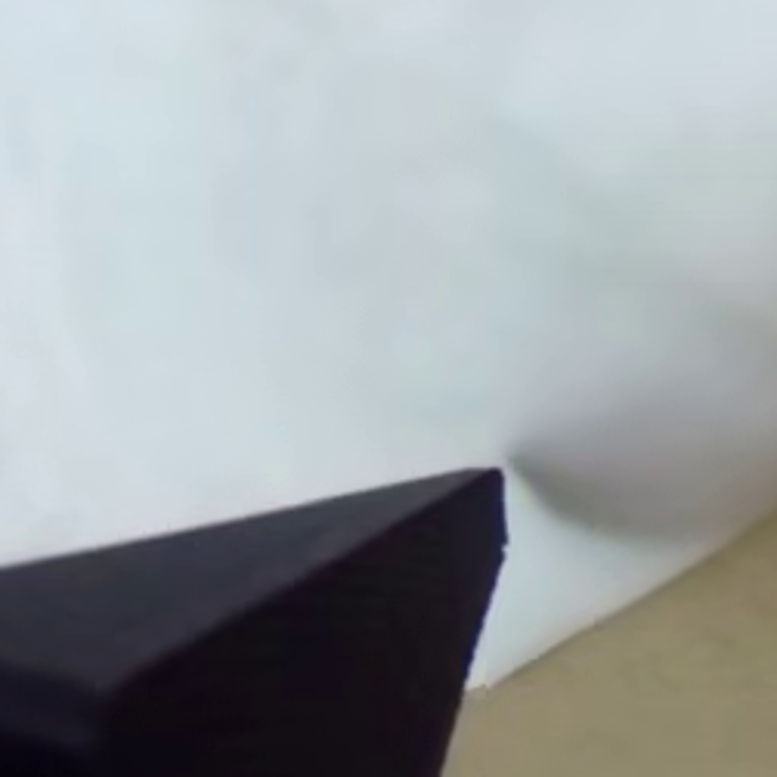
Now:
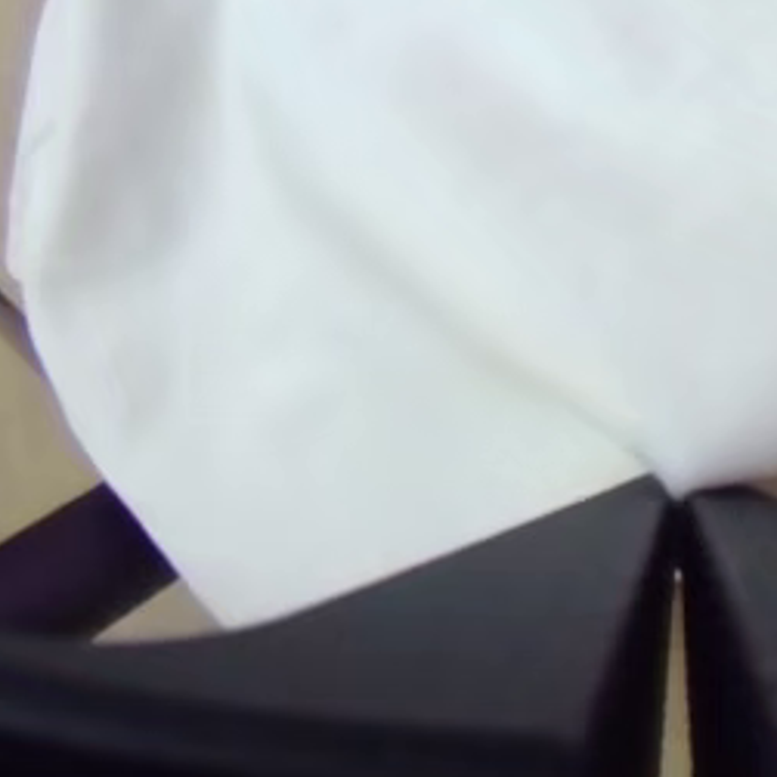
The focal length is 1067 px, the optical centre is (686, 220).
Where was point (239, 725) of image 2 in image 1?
on the gripper
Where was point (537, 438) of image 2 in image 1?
hidden
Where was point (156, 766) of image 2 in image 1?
on the gripper
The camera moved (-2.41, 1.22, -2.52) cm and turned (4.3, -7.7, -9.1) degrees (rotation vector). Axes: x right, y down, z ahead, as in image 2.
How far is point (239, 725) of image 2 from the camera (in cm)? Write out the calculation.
Match in image 1: it moves with the camera, so can't triangulate
Depth ≈ 3.5 cm
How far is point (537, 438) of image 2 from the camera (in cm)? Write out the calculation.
Match in image 1: hidden, so can't triangulate
Depth ≈ 15.1 cm
